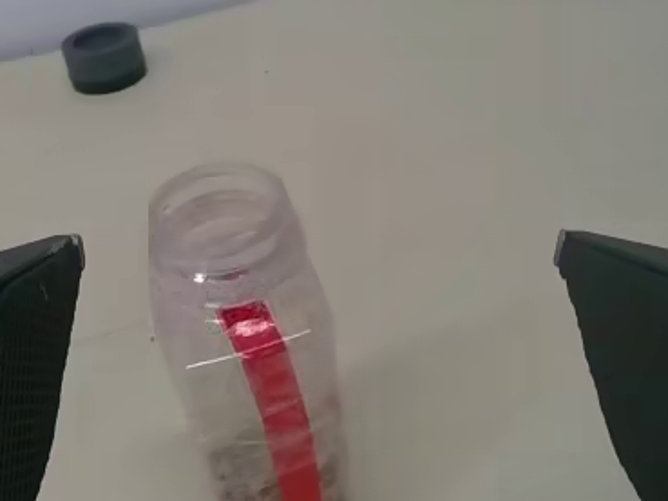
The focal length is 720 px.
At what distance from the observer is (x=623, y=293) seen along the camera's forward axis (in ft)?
0.30

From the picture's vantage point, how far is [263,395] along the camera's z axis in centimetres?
20.1

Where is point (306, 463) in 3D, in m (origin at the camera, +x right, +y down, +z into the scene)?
(-0.009, 0.063, 0.218)

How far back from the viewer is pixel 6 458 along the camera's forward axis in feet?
0.23

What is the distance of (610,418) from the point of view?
0.10 meters

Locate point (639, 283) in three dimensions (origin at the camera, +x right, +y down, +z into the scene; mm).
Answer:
(35, 4, 87)

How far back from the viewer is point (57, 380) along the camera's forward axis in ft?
0.29

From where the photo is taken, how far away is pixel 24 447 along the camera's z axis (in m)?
0.08

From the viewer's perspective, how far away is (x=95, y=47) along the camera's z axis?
1.742 ft

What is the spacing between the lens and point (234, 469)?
0.707ft

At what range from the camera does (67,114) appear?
0.52 m

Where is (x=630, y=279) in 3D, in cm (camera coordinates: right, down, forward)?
(3.5, 0.3, 8.9)
